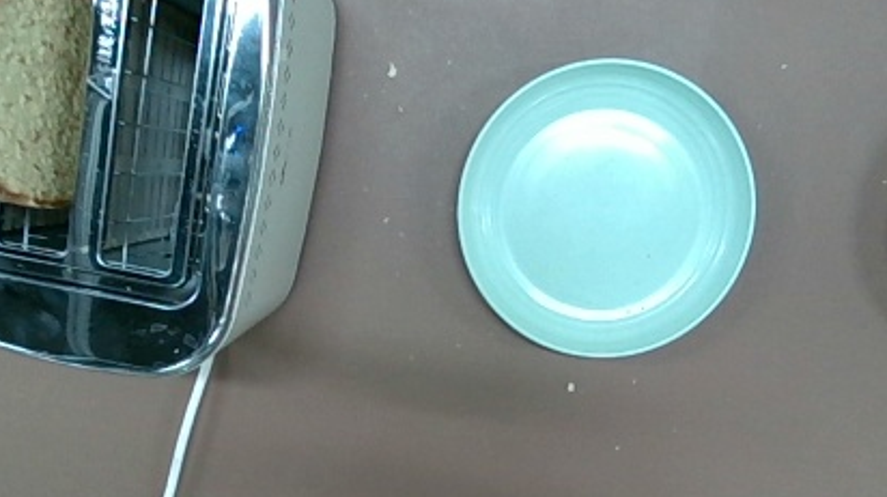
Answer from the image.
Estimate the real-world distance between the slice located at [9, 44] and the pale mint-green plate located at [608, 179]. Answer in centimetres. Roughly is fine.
37 centimetres
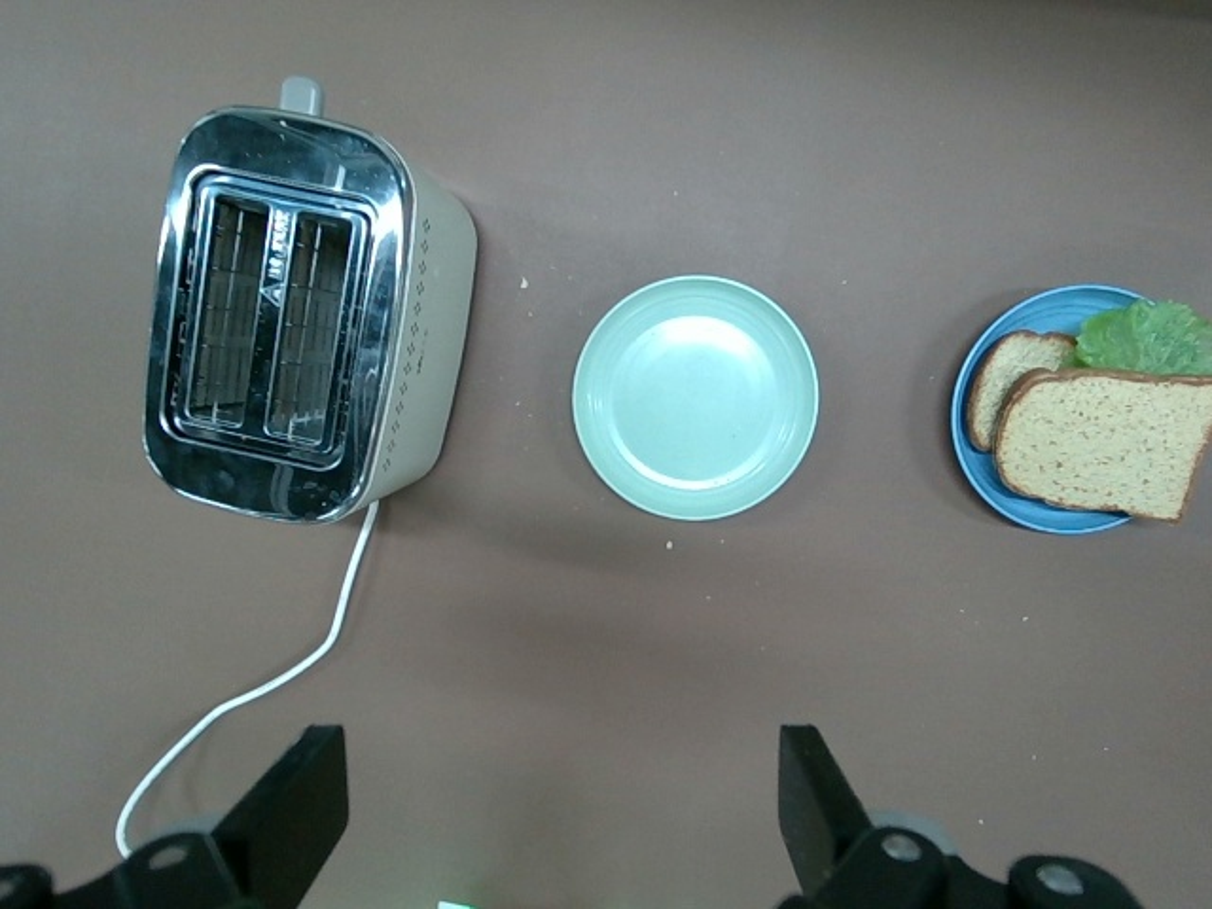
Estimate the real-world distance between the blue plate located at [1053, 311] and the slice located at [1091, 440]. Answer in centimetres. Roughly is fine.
11 centimetres
